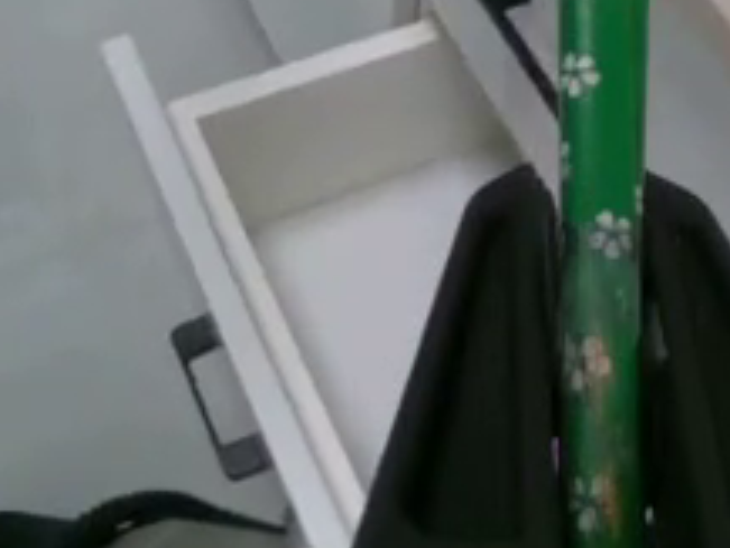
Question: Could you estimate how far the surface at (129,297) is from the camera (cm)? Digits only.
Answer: 115.3

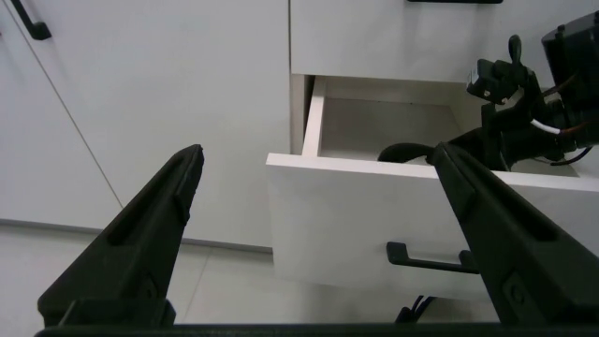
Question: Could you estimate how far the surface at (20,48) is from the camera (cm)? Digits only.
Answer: 43.2

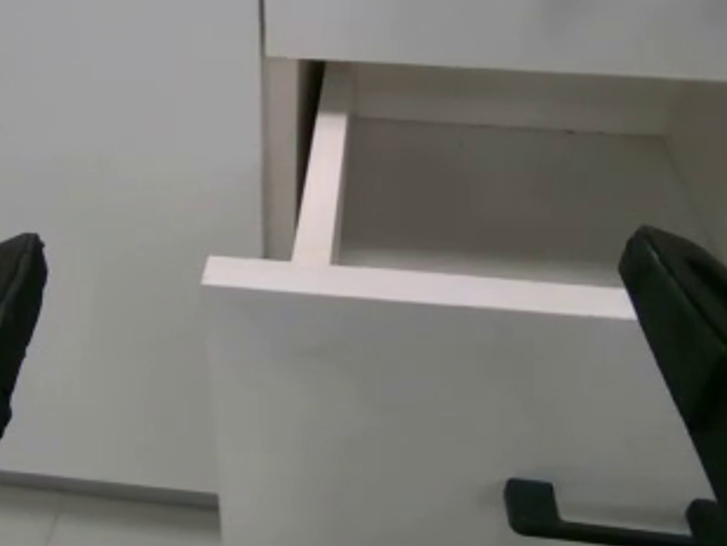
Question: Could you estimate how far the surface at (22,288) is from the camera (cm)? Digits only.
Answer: 11.1

